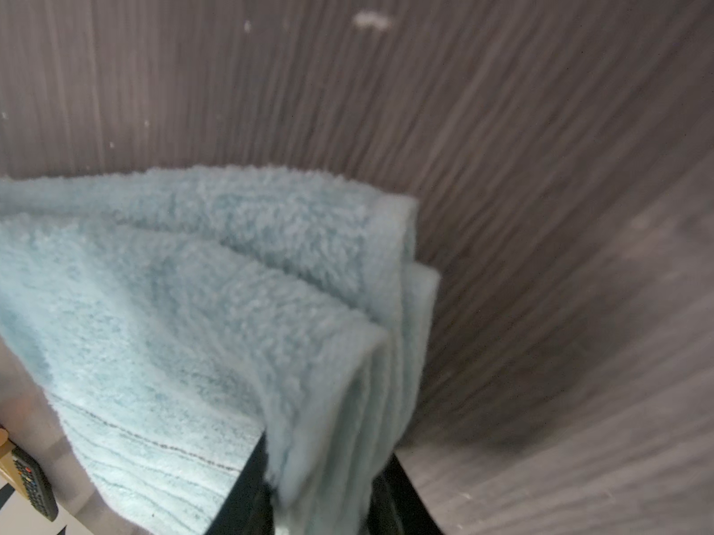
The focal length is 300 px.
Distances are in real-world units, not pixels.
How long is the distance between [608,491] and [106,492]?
215 mm

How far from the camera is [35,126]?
8.5 cm

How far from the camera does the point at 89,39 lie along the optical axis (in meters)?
0.067

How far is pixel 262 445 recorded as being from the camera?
8.1cm

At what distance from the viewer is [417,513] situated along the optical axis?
0.065 meters

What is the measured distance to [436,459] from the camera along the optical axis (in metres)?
0.091

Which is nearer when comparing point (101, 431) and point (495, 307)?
point (495, 307)

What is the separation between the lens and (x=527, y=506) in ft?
0.282

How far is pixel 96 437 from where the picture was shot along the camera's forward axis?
0.407 ft

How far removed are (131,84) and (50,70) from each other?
0.031m

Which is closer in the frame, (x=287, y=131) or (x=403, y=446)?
(x=287, y=131)

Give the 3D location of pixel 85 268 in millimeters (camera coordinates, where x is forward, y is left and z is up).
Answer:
(75, 74, 0)

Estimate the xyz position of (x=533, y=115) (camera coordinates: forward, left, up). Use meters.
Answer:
(0.049, -0.026, 0.022)

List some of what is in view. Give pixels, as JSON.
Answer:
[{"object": "towel", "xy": [175, 296]}]

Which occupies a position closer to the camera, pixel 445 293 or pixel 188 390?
pixel 445 293

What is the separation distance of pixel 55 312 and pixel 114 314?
0.028 m

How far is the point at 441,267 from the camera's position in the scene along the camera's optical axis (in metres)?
0.064
